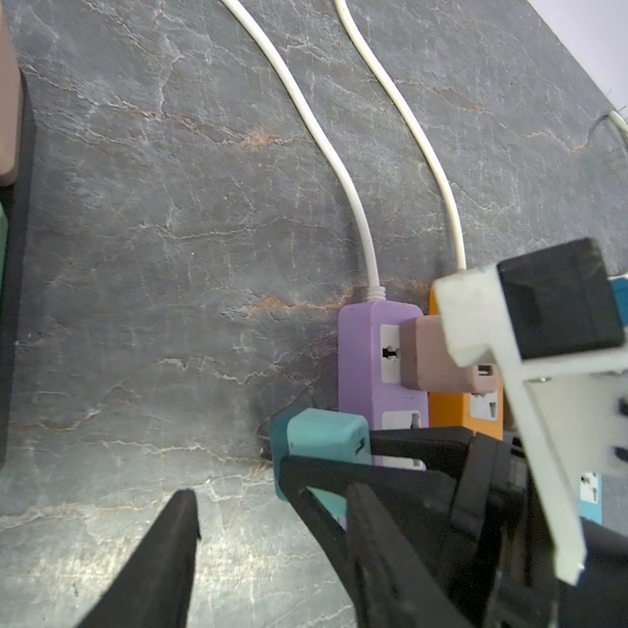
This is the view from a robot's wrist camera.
**If the gripper moved sideways into the purple power strip at (376, 397), which side of the gripper, left or right, would trail behind the contact, as the camera sees it?**
Left.

**To grab the purple power strip at (376, 397), should the gripper head left or right in the camera's view?**
Right.

